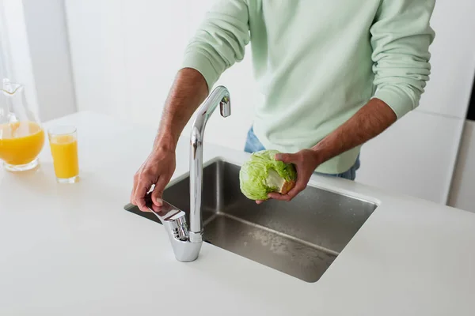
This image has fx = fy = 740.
> depth of the glass of orange juice at 64,153
Report lengths in m.
1.43 metres
> Length of the straight line joining the glass of orange juice at 64,153 and the chrome faucet at 176,216? Report lengths in m.
0.34 metres
> distance camera the chrome faucet
Report lengths in m.
1.21 metres
> Depth reading at the spot at 282,167? Report lengths in m.
1.33 metres
> Depth estimate for the spot at 126,218, please. Report lengths in m.
1.33 metres
